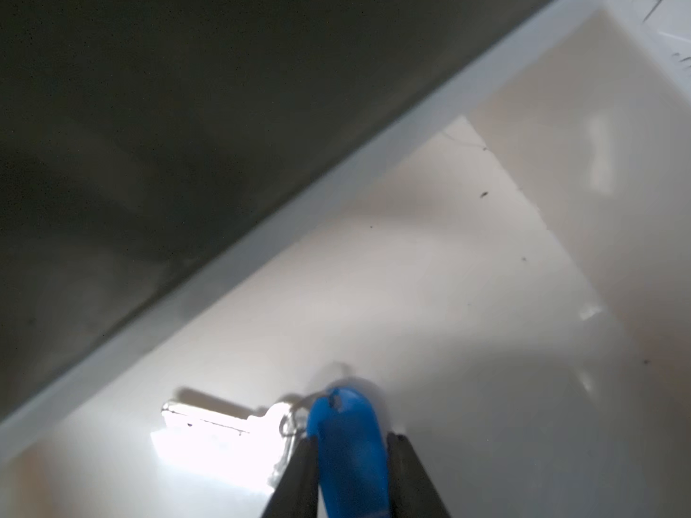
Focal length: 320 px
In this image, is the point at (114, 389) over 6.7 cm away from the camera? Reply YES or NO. YES.
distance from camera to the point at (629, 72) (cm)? About 6.3 cm from the camera.
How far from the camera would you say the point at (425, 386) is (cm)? It's about 10.0 cm away.
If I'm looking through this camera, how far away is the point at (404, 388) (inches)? About 4.0 in from the camera.
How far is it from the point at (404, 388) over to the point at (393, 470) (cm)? My estimate is 2.6 cm.
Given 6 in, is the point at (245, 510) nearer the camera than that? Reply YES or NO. YES.
